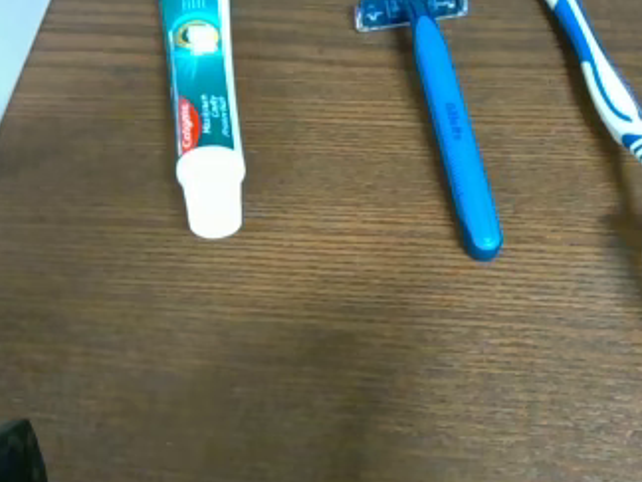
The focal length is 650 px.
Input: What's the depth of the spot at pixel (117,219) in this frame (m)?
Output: 0.222
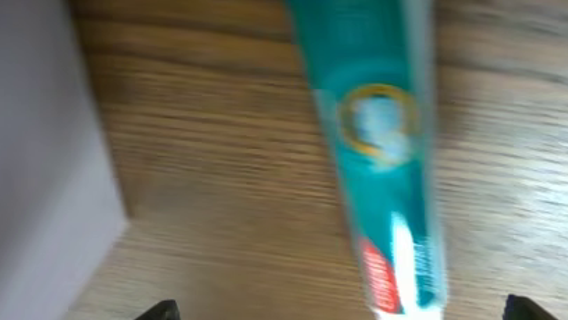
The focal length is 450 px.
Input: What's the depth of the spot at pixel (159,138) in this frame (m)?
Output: 0.130
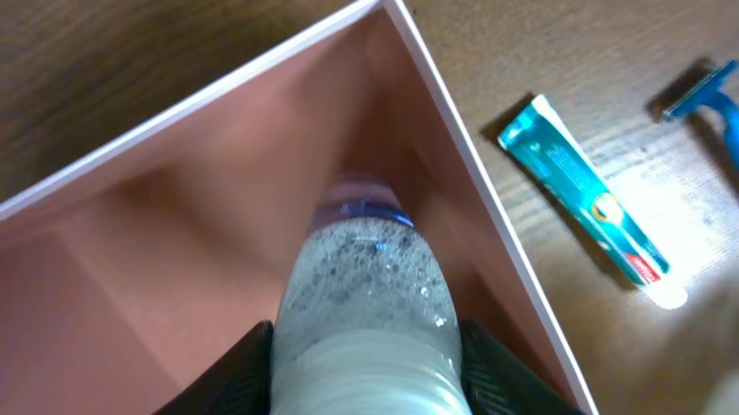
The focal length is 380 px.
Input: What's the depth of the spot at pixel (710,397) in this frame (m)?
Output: 0.258
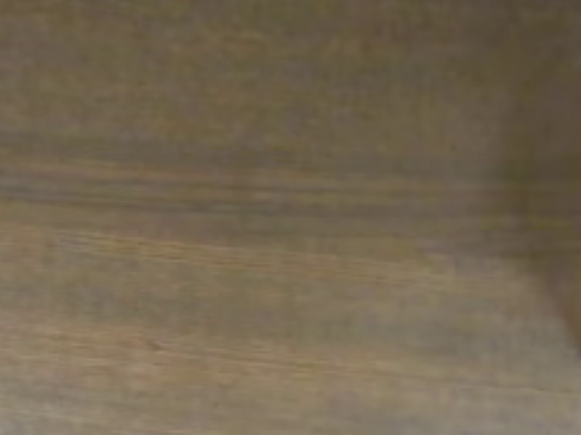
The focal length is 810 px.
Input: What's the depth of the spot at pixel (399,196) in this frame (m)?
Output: 0.406
